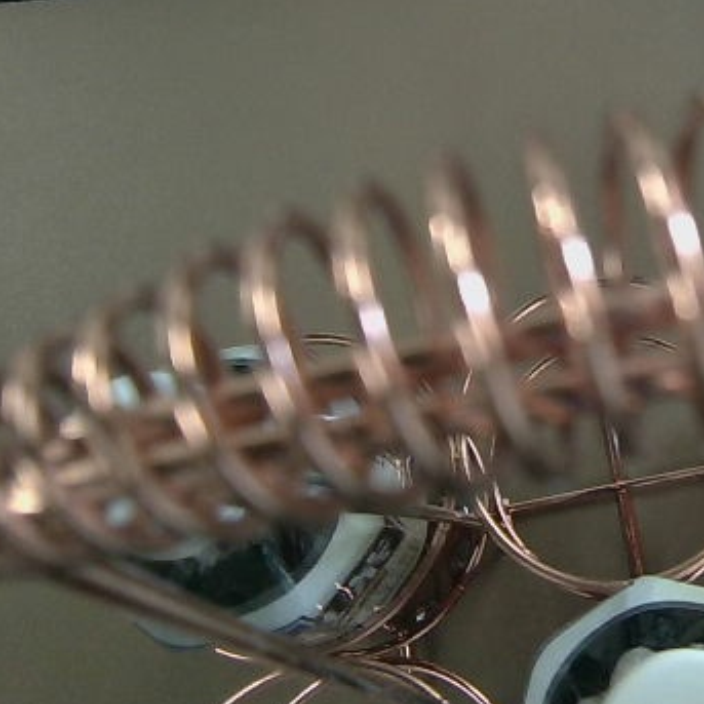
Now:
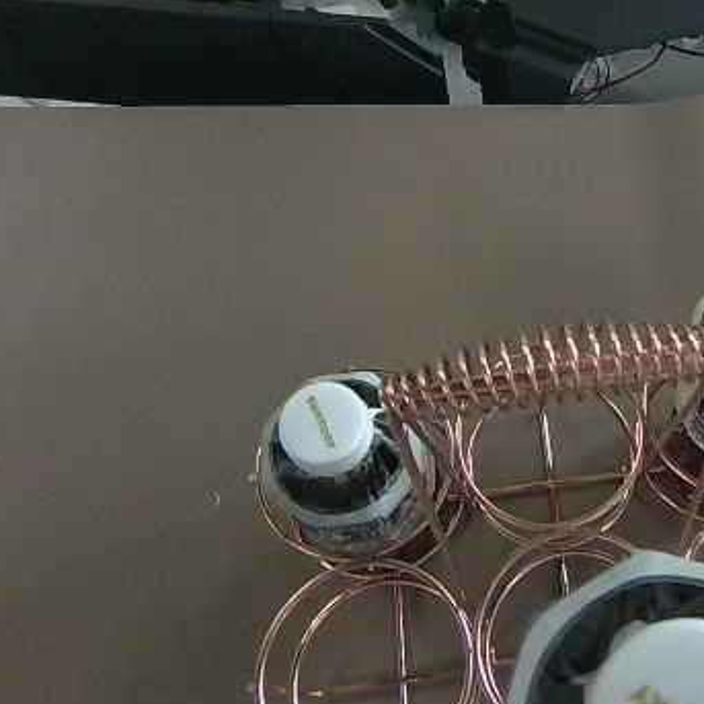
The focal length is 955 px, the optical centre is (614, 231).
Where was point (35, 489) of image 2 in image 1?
out of view
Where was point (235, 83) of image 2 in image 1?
out of view
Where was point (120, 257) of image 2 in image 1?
[6, 201]
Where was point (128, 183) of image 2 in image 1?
[16, 102]
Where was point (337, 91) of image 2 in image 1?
out of view
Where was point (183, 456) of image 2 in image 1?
hidden
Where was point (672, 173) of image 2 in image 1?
out of view
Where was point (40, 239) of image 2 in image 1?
out of view
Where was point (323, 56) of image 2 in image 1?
out of view
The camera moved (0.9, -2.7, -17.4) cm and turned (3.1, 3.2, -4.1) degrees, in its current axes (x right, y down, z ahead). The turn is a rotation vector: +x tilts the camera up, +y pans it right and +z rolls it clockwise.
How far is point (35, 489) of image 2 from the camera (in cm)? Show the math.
Same point in image 1: out of view, so can't triangulate
Depth ≈ 51.8 cm
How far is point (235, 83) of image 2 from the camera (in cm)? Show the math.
Same point in image 1: out of view, so can't triangulate
Depth ≈ 66.5 cm
